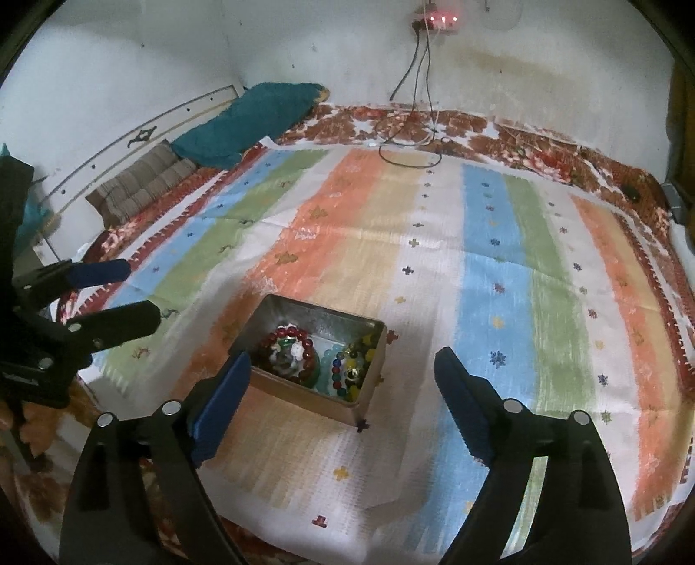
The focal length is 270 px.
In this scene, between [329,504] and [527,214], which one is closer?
[329,504]

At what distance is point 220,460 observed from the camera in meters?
0.210

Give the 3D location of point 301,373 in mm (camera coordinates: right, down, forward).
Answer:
(-52, 101, 289)

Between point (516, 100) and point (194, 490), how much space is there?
1170mm

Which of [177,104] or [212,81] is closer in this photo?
[177,104]

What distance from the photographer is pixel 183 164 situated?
0.733 m

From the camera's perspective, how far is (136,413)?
0.237 m

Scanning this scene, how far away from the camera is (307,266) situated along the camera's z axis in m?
0.406

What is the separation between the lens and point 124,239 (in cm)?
50.6

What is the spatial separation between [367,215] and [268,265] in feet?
0.667

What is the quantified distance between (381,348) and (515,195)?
53.2cm

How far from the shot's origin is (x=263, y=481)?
19.7cm

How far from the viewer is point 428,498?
180mm

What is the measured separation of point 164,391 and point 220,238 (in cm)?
31.2

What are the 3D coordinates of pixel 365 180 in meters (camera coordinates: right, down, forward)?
(0.041, -0.236, 0.577)

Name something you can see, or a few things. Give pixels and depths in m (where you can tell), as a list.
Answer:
- red bead bracelet (292, 333)
- striped cloth (491, 270): 0.366 m
- open metal box (278, 393): 0.253 m
- teal pillow (252, 117): 0.786 m
- brown folded blanket (143, 183): 0.638 m

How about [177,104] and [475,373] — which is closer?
[475,373]

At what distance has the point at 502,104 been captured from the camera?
70.3cm
